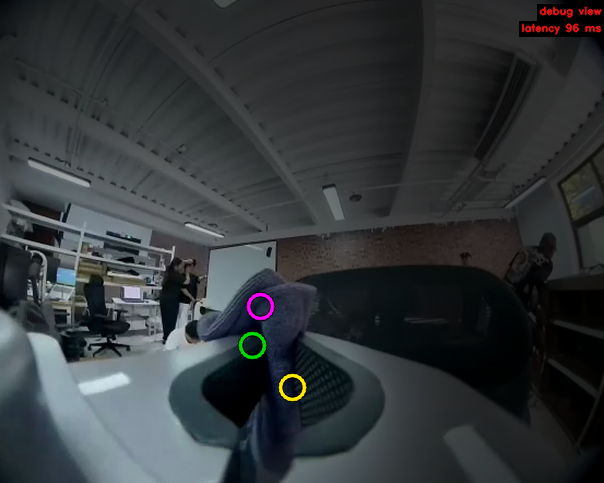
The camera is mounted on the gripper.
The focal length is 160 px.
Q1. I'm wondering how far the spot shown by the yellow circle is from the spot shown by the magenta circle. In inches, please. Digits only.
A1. 2.2

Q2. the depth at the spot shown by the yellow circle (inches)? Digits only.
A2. 3.2

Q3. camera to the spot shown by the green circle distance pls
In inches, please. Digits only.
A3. 3.1

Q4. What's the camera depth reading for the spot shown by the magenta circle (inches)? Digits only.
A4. 3.4

